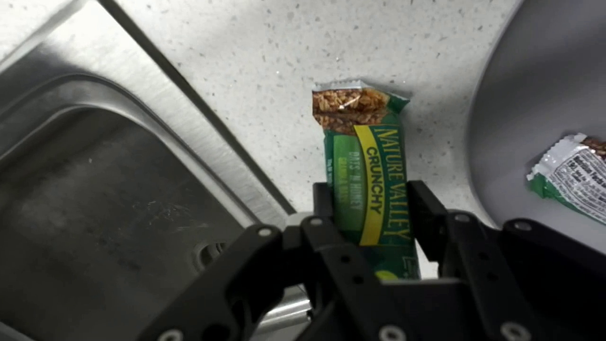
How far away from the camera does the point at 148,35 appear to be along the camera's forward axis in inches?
7.75

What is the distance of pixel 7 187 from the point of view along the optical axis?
17.02 inches

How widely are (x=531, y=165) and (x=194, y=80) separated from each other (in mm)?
217

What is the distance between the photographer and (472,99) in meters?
0.19

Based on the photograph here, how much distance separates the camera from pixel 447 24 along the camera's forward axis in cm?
18.1

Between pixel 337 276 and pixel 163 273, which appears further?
pixel 163 273

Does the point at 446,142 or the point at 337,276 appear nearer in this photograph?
the point at 337,276

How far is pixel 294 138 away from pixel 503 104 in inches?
4.90

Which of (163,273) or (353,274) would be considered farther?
(163,273)

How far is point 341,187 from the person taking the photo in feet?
0.54

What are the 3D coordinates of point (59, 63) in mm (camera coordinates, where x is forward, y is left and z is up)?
(209, 149, 62)

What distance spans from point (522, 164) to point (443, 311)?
173 mm

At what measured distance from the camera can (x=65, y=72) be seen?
21.2cm

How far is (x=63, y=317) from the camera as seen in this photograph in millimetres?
613

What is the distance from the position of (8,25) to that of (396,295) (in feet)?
0.83

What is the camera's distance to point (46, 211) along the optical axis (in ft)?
1.53

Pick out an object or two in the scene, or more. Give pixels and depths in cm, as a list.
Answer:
- smaller green-and-white wrapped bar (580,177): 20.6 cm
- steel sink (128,61): 20.5 cm
- green Nature Valley granola bar (367,159): 16.6 cm

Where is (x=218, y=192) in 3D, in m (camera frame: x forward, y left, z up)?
(0.260, 0.066, -0.019)
